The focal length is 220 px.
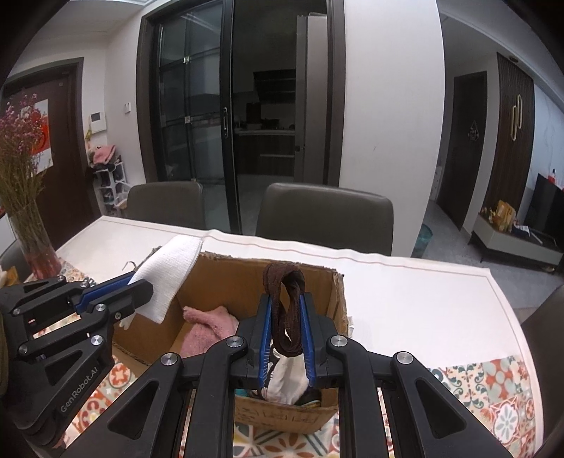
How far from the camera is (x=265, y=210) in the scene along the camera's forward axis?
23.69 inches

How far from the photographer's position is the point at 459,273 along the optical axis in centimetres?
42.2

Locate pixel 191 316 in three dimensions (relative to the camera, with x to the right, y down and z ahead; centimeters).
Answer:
(-12.1, 9.4, 24.9)

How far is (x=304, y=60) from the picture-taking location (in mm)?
1047

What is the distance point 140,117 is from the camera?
124.8 cm

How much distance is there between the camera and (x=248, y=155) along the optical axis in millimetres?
3213

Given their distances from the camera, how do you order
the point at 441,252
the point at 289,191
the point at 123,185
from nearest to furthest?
the point at 289,191
the point at 123,185
the point at 441,252

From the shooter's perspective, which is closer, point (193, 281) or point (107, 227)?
point (193, 281)

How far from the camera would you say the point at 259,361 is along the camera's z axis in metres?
0.07

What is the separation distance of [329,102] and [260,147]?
2.24m

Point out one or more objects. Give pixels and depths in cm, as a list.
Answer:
- pink towel (208, 326): 24.3 cm
- white cloth (405, 292): 38.5 cm

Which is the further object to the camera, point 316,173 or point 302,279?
point 316,173

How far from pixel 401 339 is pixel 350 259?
223 mm

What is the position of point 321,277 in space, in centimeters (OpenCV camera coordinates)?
(3.8, 3.7, 22.8)

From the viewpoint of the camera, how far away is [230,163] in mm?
1421

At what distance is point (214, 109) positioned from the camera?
4.090 ft

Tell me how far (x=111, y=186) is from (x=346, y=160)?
1.90m

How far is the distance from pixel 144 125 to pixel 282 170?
7.238ft
